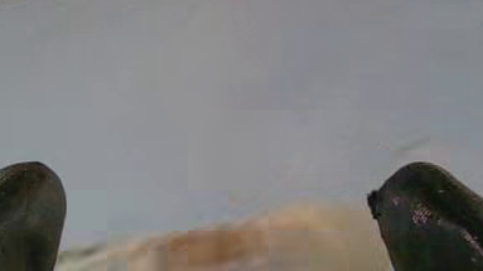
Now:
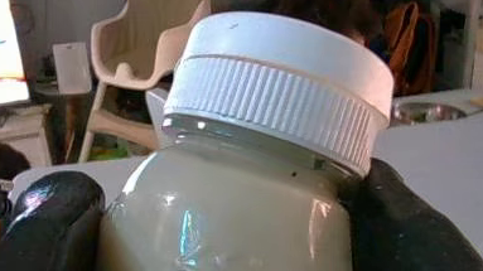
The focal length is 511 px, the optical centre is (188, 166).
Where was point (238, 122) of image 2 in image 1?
out of view
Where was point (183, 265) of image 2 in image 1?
out of view
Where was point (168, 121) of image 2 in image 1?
moved
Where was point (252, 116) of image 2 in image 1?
out of view
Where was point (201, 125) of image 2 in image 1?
out of view
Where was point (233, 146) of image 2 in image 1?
out of view
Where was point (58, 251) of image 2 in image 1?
on the gripper
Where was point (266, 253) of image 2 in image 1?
out of view
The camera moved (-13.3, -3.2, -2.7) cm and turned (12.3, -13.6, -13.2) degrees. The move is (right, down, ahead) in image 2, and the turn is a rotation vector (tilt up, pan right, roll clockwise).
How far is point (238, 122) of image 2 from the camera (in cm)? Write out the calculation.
Same point in image 1: out of view, so can't triangulate
Depth by eye ≈ 7.5 cm
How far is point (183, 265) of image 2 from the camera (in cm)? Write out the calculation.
Same point in image 1: out of view, so can't triangulate
Depth by eye ≈ 7.1 cm
